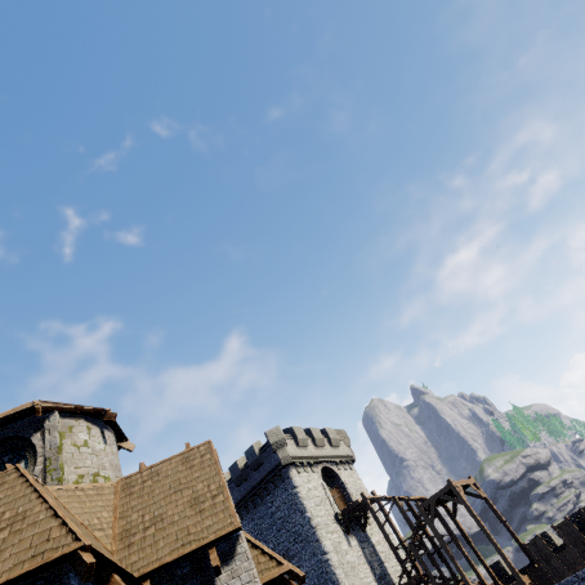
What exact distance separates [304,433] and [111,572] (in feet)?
106

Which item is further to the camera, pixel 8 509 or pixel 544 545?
pixel 544 545

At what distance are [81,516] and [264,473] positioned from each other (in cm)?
2806

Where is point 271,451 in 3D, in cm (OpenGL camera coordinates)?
(-216, -1431, -3656)

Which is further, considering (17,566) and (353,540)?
(353,540)

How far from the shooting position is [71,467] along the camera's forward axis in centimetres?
1214

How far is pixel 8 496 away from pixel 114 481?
16.3ft

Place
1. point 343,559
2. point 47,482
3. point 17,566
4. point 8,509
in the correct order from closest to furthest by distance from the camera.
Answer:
point 17,566
point 8,509
point 47,482
point 343,559

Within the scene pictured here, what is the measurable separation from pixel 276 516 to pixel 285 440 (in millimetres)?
5997

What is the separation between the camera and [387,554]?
35965mm

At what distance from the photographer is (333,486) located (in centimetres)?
3970

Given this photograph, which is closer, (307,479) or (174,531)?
(174,531)

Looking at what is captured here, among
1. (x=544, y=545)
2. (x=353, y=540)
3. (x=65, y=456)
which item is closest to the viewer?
(x=65, y=456)

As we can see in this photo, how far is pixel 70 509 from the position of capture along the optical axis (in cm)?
1047

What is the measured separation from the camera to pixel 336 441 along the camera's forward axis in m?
42.1

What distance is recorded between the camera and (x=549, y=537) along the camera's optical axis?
98.4 ft

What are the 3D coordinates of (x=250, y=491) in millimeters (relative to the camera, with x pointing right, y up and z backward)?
(-4008, -18026, -36988)

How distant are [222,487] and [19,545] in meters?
4.99

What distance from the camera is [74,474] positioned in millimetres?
12027

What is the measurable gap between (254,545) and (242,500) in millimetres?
29971

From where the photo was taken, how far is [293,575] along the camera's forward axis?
378 inches

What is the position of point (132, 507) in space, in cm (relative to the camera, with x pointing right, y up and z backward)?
(-447, -601, -1114)

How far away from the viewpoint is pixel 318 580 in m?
31.5
